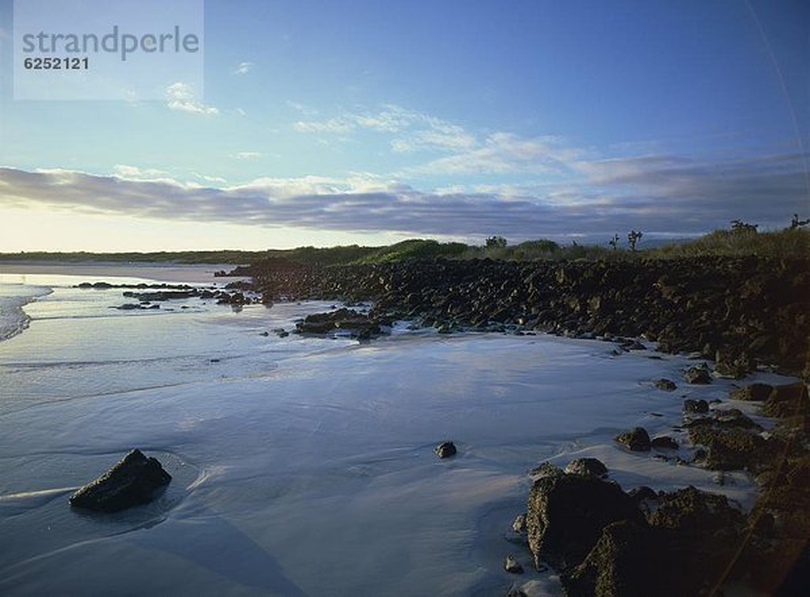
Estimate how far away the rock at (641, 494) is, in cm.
358.6
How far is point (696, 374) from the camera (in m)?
7.05
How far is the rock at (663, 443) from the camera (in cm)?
462.1
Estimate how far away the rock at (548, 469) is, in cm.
421.5
